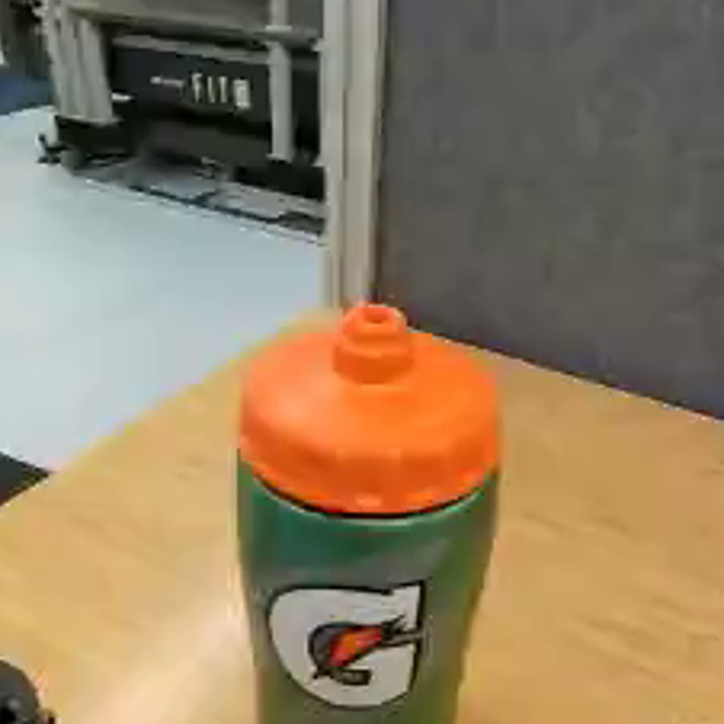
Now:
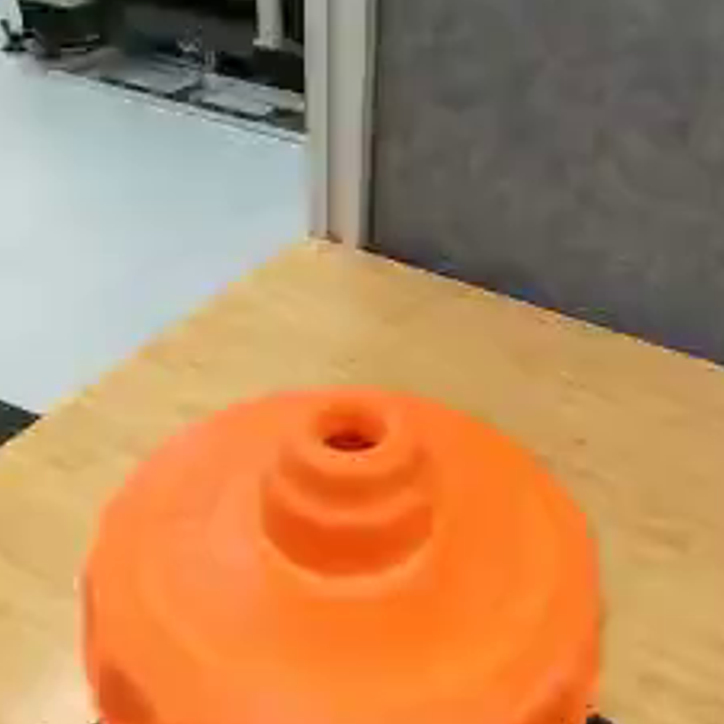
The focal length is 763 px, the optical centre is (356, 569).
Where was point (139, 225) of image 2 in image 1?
[160, 312]
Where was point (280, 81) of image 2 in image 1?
[290, 189]
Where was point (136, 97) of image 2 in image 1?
[159, 202]
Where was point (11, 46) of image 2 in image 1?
[46, 157]
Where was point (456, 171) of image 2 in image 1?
[444, 252]
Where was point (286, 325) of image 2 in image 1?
hidden
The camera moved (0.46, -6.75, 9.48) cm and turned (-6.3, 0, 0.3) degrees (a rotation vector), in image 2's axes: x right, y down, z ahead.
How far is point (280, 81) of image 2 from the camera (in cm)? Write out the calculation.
Same point in image 1: (290, 189)
Lens distortion: small
Without the rotation = (290, 189) rotated by (6.3, 0, -0.3) degrees = (283, 78)
Shift in x = 283 - 280 = 3 px, too small to triangulate
Estimated depth ≈ 264.4 cm
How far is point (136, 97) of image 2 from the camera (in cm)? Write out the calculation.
Same point in image 1: (159, 202)
Lens distortion: small
Without the rotation = (159, 202) rotated by (6.3, 0, -0.3) degrees = (144, 94)
Shift in x = 144 - 136 = 8 px, too small to triangulate
Estimated depth ≈ 283.5 cm
